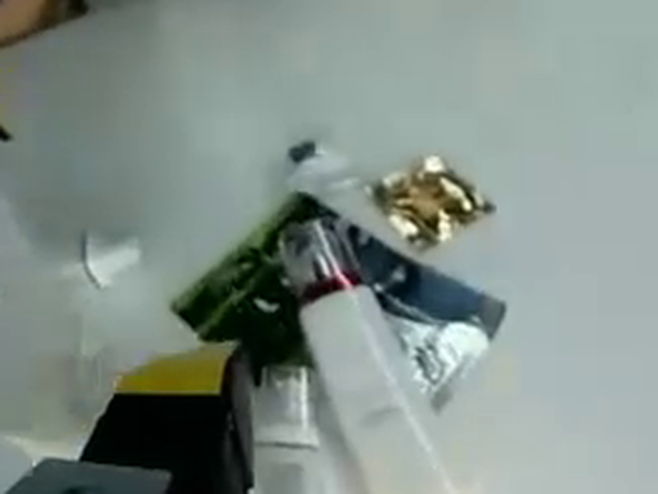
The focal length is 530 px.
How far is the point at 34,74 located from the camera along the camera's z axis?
19.96 inches

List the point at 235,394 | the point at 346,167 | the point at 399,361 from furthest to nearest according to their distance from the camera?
the point at 346,167, the point at 399,361, the point at 235,394

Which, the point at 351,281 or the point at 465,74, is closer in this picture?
the point at 351,281

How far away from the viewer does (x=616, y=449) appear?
0.766 ft

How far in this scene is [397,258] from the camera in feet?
1.045

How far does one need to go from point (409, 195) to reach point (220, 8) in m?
0.355

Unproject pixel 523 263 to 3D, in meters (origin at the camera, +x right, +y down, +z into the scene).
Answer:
(0.117, 0.012, 0.312)

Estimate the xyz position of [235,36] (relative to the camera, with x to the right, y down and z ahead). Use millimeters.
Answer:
(-103, -207, 513)

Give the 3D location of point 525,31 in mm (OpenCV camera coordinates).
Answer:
(195, -215, 479)

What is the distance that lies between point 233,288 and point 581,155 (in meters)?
0.266

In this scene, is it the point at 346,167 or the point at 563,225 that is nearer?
the point at 563,225

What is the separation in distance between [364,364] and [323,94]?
26.6 centimetres

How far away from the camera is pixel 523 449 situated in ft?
0.802

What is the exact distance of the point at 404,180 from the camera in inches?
14.41

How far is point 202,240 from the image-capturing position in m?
0.351

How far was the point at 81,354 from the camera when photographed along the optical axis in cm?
30.3

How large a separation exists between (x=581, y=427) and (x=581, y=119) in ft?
0.849

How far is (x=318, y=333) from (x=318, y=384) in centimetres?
3.5

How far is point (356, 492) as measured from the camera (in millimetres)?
244

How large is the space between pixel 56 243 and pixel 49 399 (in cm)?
12.1

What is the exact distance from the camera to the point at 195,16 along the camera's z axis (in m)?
0.551

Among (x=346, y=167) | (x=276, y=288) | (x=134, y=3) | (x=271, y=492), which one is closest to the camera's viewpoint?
(x=271, y=492)

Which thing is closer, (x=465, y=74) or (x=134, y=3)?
(x=465, y=74)
